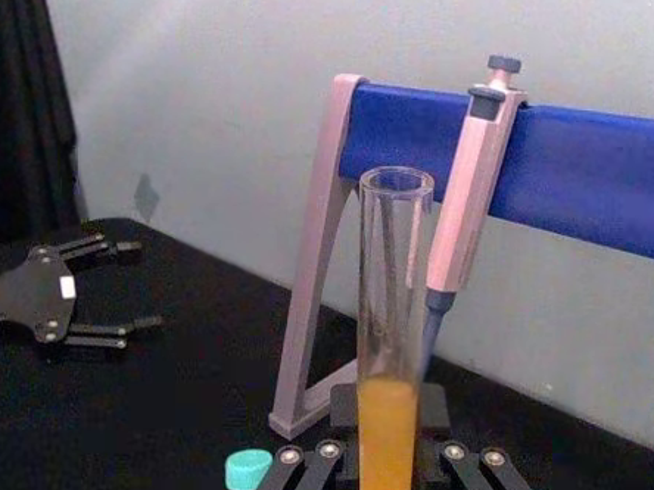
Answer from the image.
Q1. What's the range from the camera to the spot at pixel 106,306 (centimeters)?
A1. 65.9 centimeters

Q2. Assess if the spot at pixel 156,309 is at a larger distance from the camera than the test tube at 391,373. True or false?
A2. true

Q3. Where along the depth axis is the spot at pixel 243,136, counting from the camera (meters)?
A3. 0.679 meters

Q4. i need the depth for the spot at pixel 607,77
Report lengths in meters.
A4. 0.384 meters

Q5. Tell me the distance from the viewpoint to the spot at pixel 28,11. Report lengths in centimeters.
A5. 89.8 centimeters

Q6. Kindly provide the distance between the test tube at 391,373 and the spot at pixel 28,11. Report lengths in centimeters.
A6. 98.0 centimeters

